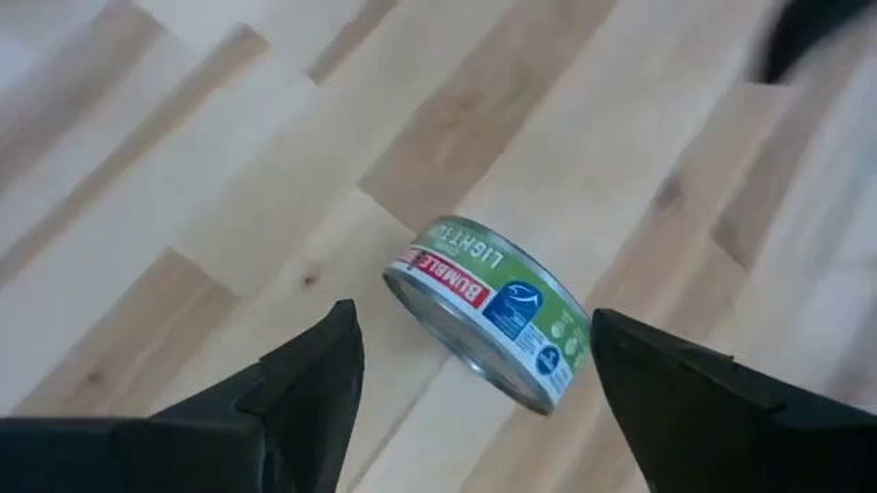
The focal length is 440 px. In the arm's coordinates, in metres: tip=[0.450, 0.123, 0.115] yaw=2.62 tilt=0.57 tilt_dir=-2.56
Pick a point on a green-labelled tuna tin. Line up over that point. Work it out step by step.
Green-labelled tuna tin: at (467, 281)
Going straight down, the gripper lands at: (444, 322)
Error right in the image: about 0.007 m
Error up in the image: about 0.013 m
Image right, in the arm's axes = (cos(yaw), sin(yaw)) = (cos(2.62), sin(2.62)) = (-0.867, 0.498)
Image up, in the arm's axes = (-sin(yaw), cos(yaw)) = (-0.498, -0.867)
Move = error right * image right + error up * image up = 0.007 * (-0.867, 0.498) + 0.013 * (-0.498, -0.867) = (-0.013, -0.008) m
Goal = tip + move = (0.450, 0.123) + (-0.013, -0.008) = (0.437, 0.115) m
Length of the move = sqrt((-0.013)^2 + (-0.008)^2) = 0.015 m
Already lined up (within 0.02 m)? 0.015 < 0.02, so yes
